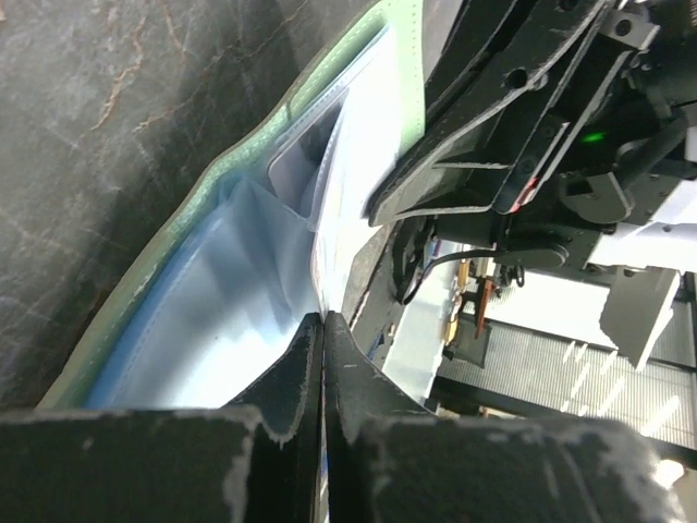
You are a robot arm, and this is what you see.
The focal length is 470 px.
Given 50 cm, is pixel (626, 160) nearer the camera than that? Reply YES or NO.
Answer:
YES.
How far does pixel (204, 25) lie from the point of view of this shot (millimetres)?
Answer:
121
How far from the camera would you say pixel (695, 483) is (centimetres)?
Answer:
367.0
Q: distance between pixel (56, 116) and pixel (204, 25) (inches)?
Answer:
2.0
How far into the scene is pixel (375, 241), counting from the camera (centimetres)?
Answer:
31.9
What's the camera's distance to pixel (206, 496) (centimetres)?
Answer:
3.0
